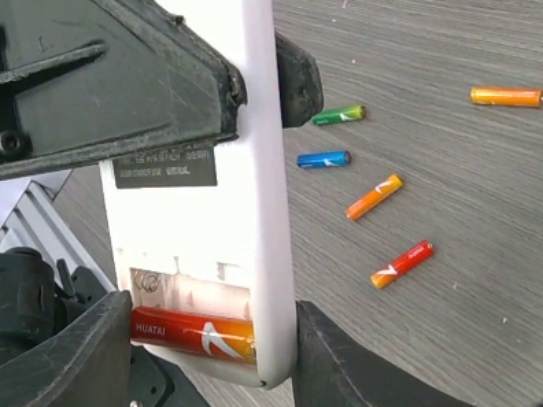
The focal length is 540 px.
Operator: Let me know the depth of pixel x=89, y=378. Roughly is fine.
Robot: The distance between the lens and pixel x=89, y=378 is 4 in.
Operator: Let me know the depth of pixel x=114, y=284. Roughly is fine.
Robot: The distance between the lens and pixel x=114, y=284 is 20 in.
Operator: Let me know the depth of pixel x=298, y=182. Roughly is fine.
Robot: The distance between the lens and pixel x=298, y=182 is 17 in.
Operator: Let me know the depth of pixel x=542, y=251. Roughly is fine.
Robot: The distance between the lens and pixel x=542, y=251 is 12 in.
